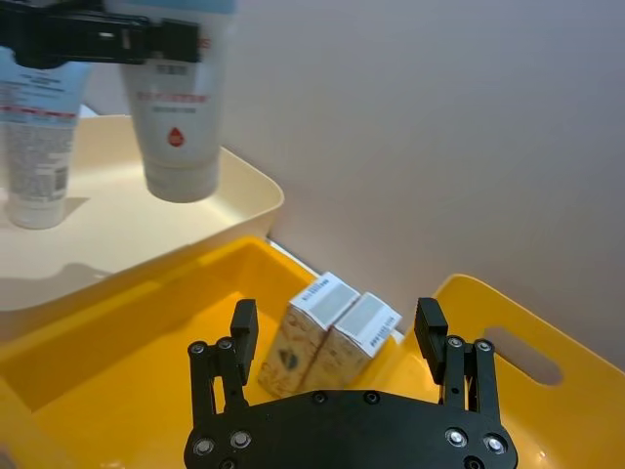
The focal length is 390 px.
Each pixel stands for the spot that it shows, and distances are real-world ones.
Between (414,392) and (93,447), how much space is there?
287 millimetres

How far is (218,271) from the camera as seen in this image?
0.359 meters

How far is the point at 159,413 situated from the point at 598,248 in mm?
393

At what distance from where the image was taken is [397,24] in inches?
14.65

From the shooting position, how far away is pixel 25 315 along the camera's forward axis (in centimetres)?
23.3

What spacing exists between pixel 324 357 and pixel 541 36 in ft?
1.037

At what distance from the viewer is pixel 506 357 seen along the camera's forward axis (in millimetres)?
403

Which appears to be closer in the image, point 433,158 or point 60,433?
point 60,433

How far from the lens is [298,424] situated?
11.1 cm

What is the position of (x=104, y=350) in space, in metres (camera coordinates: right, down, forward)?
(-0.155, 0.085, 0.280)

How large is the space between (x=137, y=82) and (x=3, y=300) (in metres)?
0.251

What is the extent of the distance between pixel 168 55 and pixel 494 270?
1.149 feet

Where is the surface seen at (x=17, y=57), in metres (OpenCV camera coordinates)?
(-0.130, -0.078, 0.167)

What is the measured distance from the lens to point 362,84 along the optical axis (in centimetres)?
40.8

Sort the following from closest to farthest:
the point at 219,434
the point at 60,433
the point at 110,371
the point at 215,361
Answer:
the point at 219,434 → the point at 215,361 → the point at 60,433 → the point at 110,371

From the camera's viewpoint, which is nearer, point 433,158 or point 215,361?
point 215,361

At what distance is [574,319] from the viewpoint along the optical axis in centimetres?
36.5

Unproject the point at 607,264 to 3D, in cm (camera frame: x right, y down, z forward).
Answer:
(26.1, 2.7, 33.8)

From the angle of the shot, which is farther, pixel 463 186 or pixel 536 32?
pixel 463 186

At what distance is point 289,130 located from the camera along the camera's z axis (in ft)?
1.550

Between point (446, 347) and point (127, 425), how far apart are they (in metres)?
0.244

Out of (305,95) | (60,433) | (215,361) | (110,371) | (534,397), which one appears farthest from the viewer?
(305,95)

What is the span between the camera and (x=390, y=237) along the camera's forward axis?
444 millimetres
